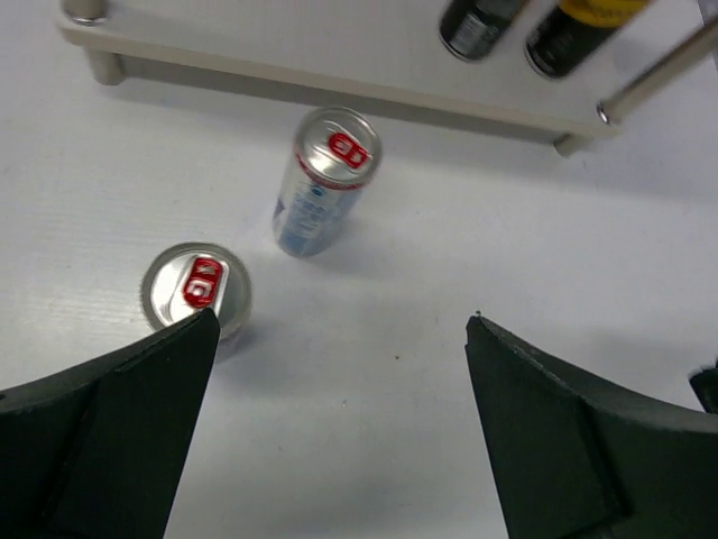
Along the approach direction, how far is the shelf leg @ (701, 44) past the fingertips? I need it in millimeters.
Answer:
The gripper's remaining advance to be level with the shelf leg @ (701, 44) is 281 millimeters.
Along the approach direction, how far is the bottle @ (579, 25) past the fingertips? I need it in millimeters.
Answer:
The gripper's remaining advance to be level with the bottle @ (579, 25) is 313 millimeters.
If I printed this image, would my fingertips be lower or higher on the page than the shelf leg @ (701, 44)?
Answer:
In the image, the fingertips appear lower than the shelf leg @ (701, 44).
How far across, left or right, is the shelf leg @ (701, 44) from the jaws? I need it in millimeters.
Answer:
The side-to-side move that centers the gripper on the shelf leg @ (701, 44) is 275 millimeters right.
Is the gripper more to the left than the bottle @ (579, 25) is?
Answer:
yes
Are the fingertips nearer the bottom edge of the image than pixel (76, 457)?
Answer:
No.
